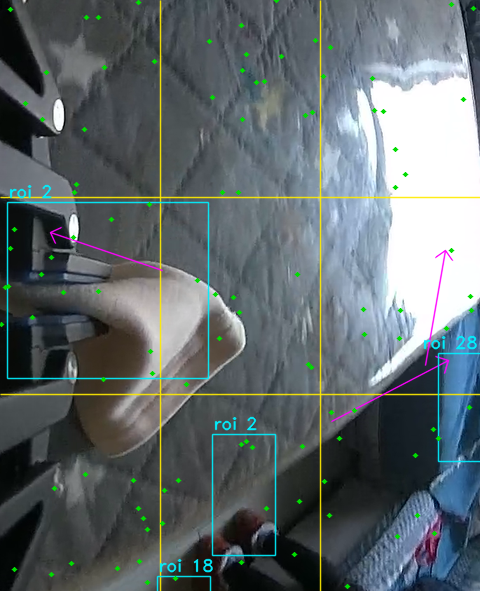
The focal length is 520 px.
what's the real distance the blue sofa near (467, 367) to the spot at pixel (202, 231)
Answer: 57.2 in
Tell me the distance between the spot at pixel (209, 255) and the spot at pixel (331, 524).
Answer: 53.3 in
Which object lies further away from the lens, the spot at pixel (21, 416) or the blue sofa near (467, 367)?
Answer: the blue sofa near (467, 367)
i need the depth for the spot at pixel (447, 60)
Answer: 16.0 in
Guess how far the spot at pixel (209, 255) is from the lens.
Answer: 8.8 in
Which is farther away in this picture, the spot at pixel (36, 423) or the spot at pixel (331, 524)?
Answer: the spot at pixel (331, 524)
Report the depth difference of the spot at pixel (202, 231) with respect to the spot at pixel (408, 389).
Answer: -46.4 in
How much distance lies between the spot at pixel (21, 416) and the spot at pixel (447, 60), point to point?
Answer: 18.1 in
